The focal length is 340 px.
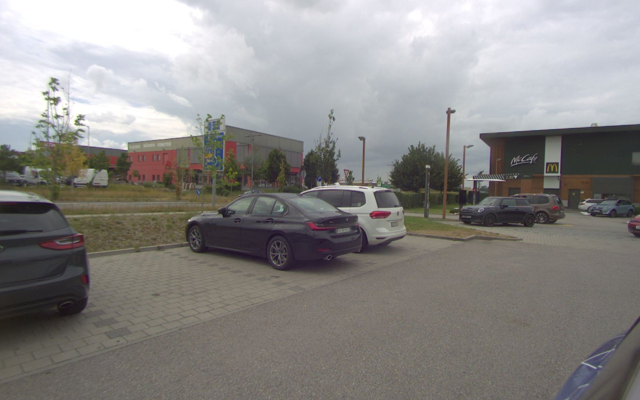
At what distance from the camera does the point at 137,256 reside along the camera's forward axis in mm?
7618

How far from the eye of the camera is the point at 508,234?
39.5ft

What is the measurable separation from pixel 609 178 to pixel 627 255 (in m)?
39.0

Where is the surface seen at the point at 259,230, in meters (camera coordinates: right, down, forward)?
(-1.20, 0.59, 6.81)

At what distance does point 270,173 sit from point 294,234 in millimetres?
53818

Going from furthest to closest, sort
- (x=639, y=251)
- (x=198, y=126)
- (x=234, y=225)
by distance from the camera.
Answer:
(x=198, y=126)
(x=639, y=251)
(x=234, y=225)

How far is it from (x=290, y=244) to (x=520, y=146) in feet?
153

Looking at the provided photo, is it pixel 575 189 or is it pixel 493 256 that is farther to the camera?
pixel 575 189

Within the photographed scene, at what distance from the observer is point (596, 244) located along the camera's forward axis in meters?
10.6

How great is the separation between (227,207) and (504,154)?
46.4 m

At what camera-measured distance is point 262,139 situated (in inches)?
2701

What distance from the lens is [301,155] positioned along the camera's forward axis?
7974 cm

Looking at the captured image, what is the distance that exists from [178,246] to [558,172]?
149 ft

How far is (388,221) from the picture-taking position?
8.39m

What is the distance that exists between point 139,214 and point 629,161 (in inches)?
1928

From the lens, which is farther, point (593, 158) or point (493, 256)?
point (593, 158)

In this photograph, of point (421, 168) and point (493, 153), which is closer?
point (421, 168)

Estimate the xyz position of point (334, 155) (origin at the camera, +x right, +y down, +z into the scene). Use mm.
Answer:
(852, -2548, 20285)

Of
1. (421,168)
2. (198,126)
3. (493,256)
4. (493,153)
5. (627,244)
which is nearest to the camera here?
(493,256)

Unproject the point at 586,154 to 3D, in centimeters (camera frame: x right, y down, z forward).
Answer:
(3160, -517, 4041)

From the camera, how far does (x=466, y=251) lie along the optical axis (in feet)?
28.8

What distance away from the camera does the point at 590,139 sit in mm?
40227

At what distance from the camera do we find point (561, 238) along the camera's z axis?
1204cm
